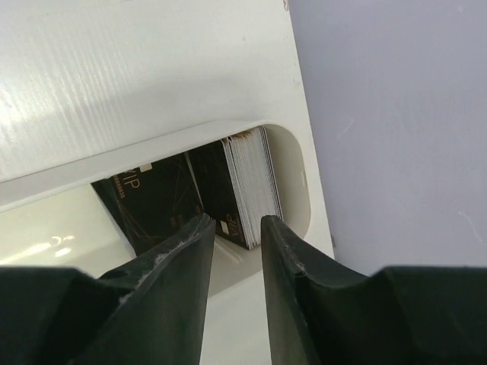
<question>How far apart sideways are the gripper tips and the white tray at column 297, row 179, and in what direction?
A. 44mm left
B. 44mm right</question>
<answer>B.</answer>
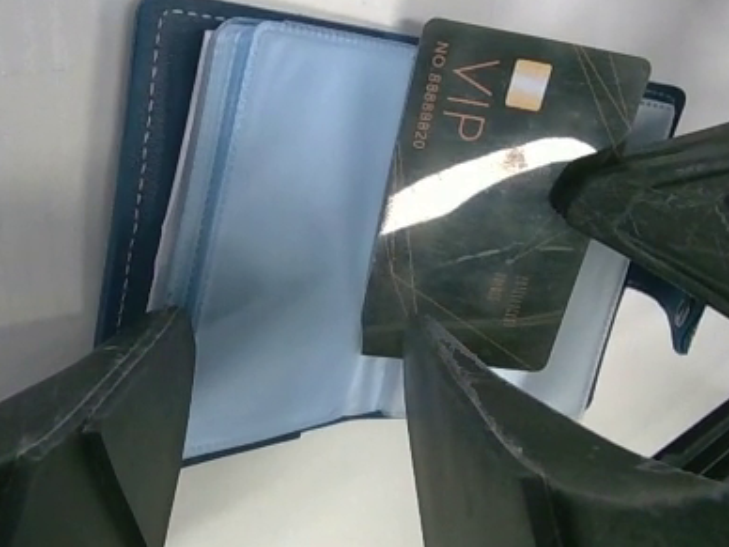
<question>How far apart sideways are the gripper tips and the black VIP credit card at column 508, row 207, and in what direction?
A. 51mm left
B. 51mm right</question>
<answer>B.</answer>
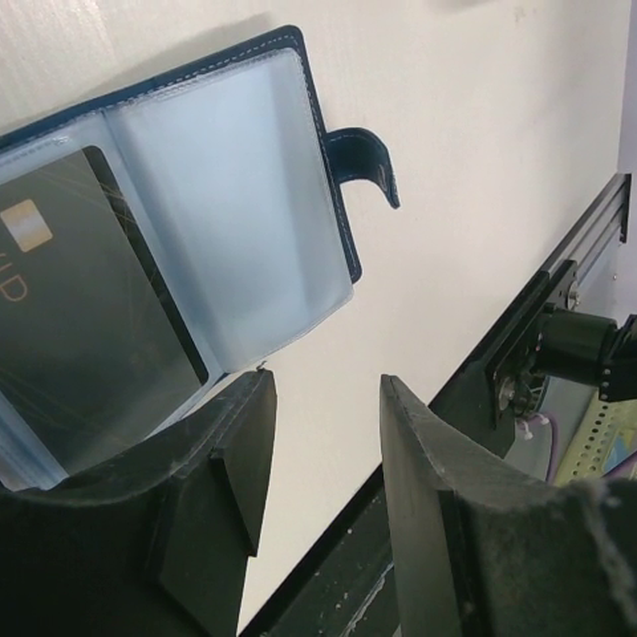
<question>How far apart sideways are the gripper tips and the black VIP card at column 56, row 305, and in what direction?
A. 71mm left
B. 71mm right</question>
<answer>A.</answer>
